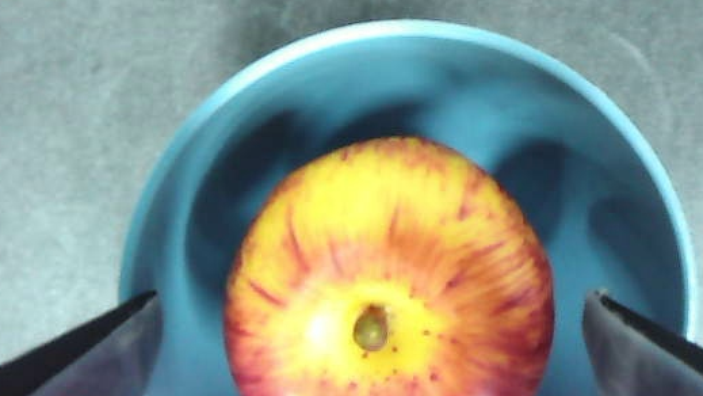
In a 1x2 grid whose cells are indexed by increasing x, which cell contains the blue bowl at (587,206), column 1 or column 0?
Answer: Column 1.
Suppose the blue bowl at (587,206) gets bumped leftward in the photo. Does that move it toward the centre?
Answer: Yes.
